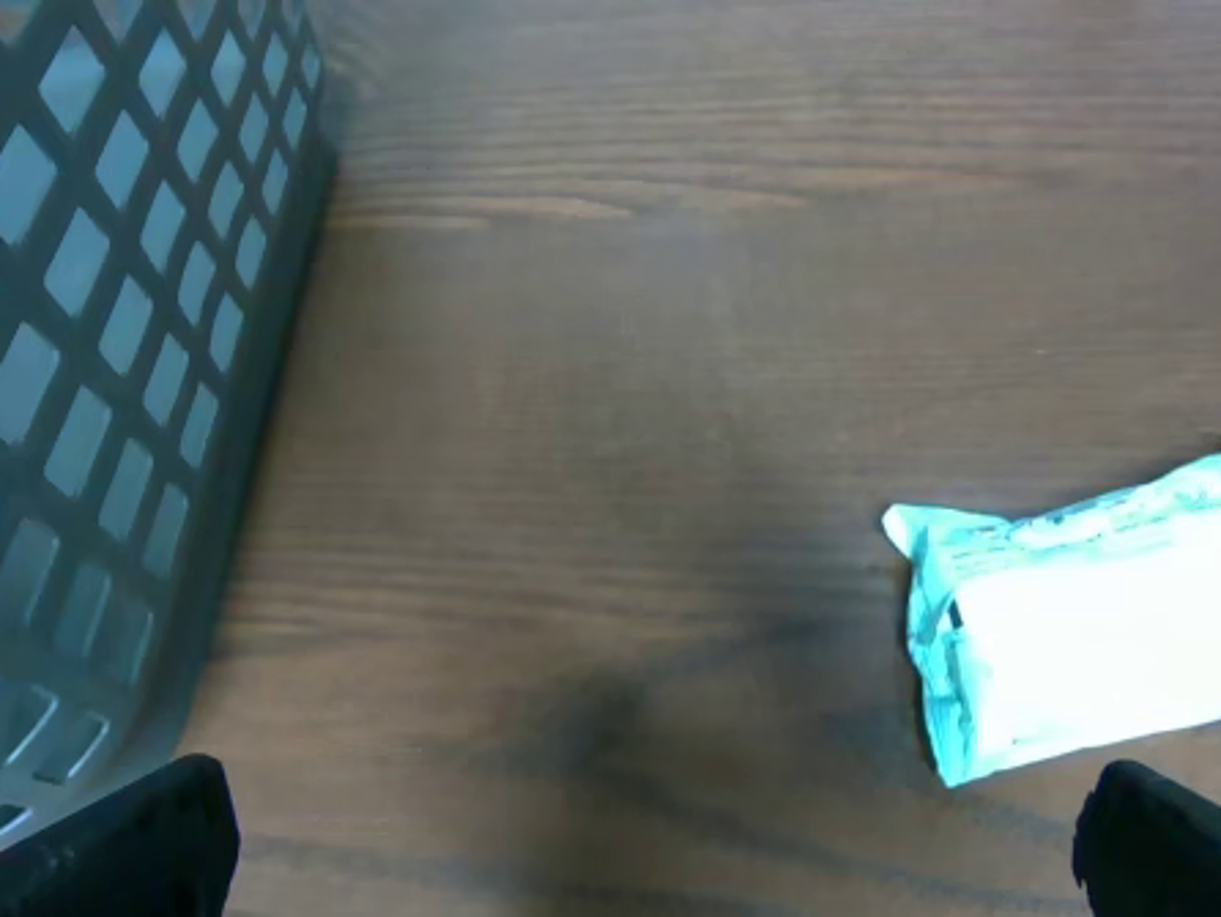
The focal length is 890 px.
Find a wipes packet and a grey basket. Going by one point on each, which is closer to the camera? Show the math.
Wipes packet: pixel (1121, 617), depth ≈ 23.9 cm
Grey basket: pixel (50, 160), depth ≈ 19.9 cm
Comparison: 19.9 < 23.9
Closer: grey basket
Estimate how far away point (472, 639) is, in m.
0.281
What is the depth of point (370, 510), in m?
0.309
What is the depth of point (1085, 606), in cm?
24.0
